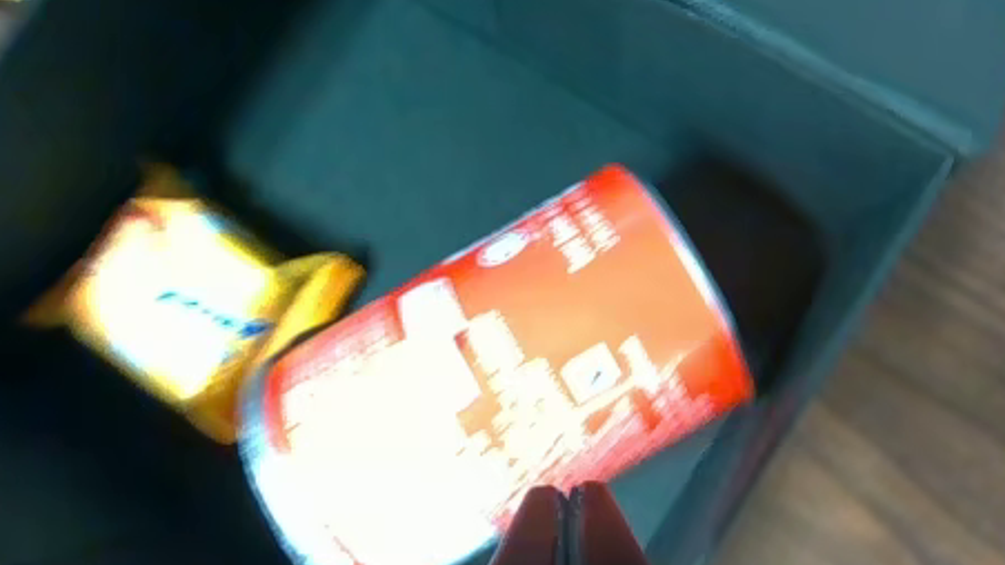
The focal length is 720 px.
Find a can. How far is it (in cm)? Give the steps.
Location: (545, 359)
Endpoints: (270, 519), (702, 266)
Size in the image = sqrt((702 - 270)^2 + (519 - 266)^2) = 501 px
Physical size ≈ 10.4 cm
Distance = focal length * physical size / size in the image = 720 * 10.4 / 501 = 14.9 cm
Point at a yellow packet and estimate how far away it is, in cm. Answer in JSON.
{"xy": [185, 301], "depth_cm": 20.4}
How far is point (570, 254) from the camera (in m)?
0.153
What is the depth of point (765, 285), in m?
0.213
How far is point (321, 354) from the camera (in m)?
0.161
